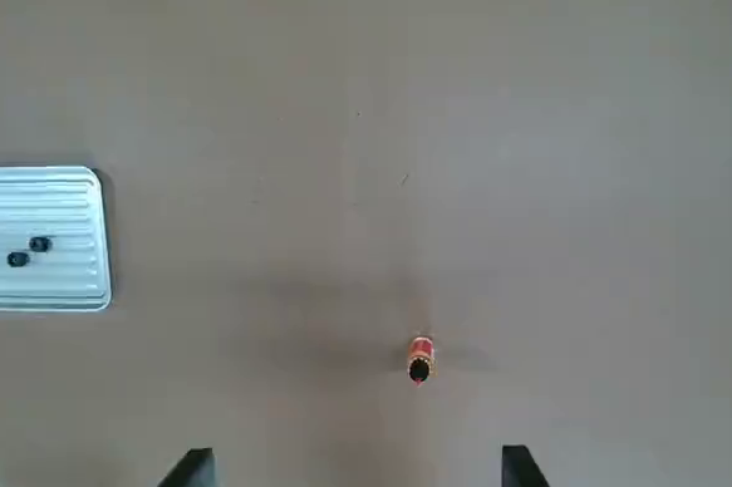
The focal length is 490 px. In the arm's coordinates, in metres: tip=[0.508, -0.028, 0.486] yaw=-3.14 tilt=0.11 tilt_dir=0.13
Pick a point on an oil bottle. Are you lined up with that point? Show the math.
Oil bottle: pixel (419, 358)
Spot straight below the gripper: (425, 273)
Offset right in the image ≈ -0.003 m
Offset up in the image ≈ -0.091 m
Image right, in the arm's axes = (cos(yaw), sin(yaw)) = (cos(-3.14), sin(-3.14)) = (-1.000, -0.002)
Image up, in the arm's axes = (-sin(yaw), cos(yaw)) = (0.002, -1.000)
Move = offset right × image right + offset up × image up = -0.003 × (-1.000, -0.002) + (-0.091) × (0.002, -1.000) = (0.003, 0.091) m
New position = tip + move = (0.508, -0.028) + (0.003, 0.091) = (0.511, 0.063) m
Distance to move = √(0.003² + 0.091²) = 0.091 m
Lined up (within 0.02 m)? 0.091 ≥ 0.02, so no
